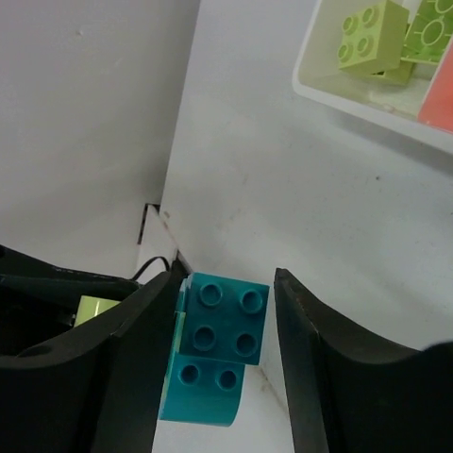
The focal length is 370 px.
the yellow-green lego at (x=371, y=47) offset from fingertips along pointing direction: 12.5 centimetres
fingertips to the cyan-blue lego at (x=218, y=337): 2.3 centimetres
required lateral move for the yellow-green lego at (x=371, y=47): Right
